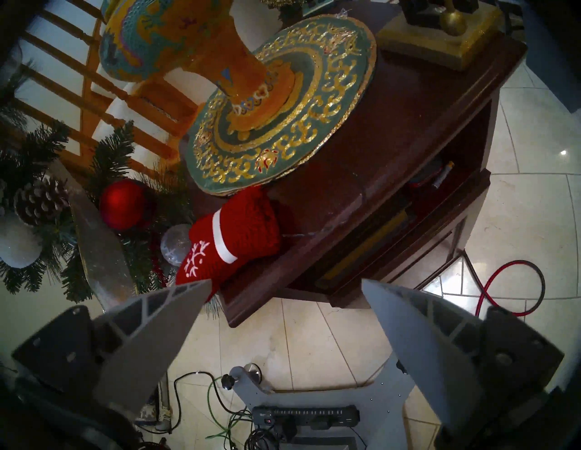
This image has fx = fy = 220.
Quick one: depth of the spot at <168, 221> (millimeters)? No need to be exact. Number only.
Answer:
369
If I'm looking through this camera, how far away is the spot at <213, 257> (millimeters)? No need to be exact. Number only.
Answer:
157
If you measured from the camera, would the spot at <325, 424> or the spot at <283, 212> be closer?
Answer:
spot at <283, 212>
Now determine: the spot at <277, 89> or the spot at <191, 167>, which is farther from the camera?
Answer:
spot at <191, 167>
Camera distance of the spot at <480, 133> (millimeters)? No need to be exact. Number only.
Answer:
202
